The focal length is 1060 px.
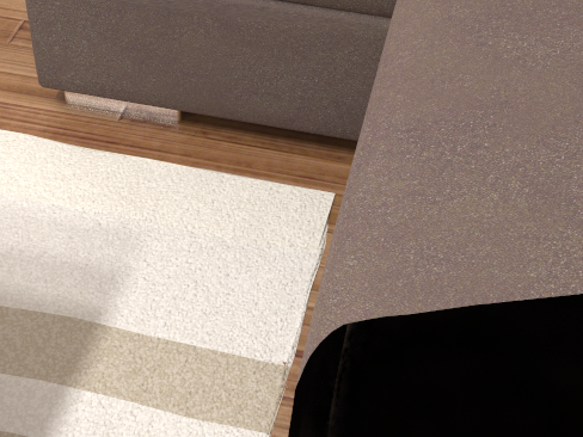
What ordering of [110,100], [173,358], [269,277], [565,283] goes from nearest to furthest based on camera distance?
[565,283] → [173,358] → [269,277] → [110,100]

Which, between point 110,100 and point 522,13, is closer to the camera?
point 522,13

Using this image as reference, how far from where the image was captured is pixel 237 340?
5.08ft

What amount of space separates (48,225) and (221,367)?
0.40 meters

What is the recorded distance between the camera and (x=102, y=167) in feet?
5.90

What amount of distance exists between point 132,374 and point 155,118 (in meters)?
0.58

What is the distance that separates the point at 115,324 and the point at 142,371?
0.33 feet

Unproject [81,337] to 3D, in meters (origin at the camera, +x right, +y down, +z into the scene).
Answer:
(-0.31, 0.17, 1.53)

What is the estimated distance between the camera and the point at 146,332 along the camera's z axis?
61.0 inches

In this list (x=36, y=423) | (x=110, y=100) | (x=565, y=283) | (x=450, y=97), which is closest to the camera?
(x=565, y=283)

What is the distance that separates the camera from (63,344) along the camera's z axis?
152 cm

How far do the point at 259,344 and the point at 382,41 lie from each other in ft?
1.67

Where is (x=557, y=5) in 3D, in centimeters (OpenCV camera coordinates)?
(29, -23, 118)

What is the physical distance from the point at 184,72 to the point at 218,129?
0.15 meters

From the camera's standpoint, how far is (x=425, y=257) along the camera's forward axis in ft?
3.00

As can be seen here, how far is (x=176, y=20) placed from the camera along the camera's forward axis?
67.3 inches

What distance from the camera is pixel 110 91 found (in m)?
1.84

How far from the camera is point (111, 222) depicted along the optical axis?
5.60 ft

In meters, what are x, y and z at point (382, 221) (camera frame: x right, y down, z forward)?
(0.08, 0.00, 0.95)

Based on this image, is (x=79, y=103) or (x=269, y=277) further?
(x=79, y=103)

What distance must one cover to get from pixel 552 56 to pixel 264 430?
25.3 inches

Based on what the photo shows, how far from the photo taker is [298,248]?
169 cm

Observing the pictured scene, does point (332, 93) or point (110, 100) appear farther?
point (110, 100)
